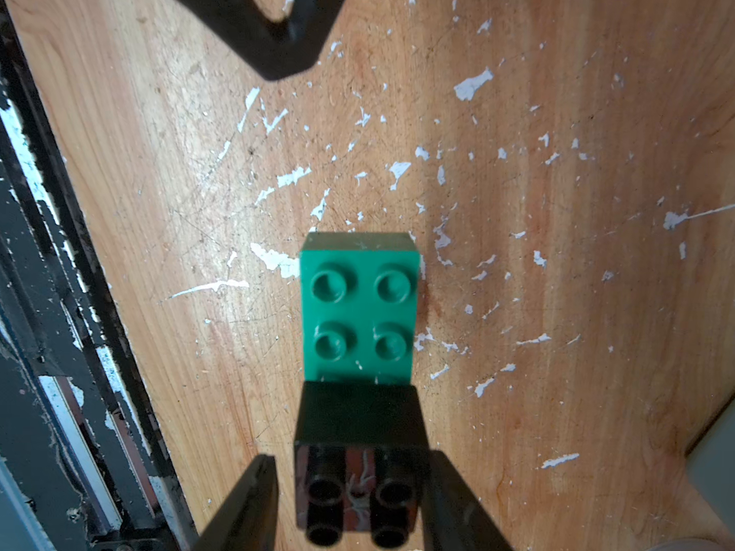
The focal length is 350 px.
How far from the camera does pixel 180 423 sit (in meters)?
0.247

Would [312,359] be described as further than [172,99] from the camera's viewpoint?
No

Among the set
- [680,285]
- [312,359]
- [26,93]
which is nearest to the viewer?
[312,359]

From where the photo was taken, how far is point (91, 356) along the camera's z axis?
234 millimetres

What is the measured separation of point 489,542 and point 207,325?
204 millimetres

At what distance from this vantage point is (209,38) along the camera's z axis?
17.1cm

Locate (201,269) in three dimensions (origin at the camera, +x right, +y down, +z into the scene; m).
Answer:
(-0.104, -0.003, 0.210)

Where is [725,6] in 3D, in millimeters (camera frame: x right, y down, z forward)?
(175, -122, 178)

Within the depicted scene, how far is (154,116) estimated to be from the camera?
18.2 cm

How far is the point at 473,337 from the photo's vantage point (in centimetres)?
23.2

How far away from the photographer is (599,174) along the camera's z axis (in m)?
0.202

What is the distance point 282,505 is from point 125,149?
0.863ft

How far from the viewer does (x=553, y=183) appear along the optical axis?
7.96 inches

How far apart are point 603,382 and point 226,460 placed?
278mm

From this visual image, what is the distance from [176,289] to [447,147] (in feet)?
0.599

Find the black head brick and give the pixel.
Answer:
(359,497)

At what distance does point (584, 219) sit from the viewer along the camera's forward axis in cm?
21.0

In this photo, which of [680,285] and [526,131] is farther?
[680,285]

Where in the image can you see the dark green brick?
(359, 311)
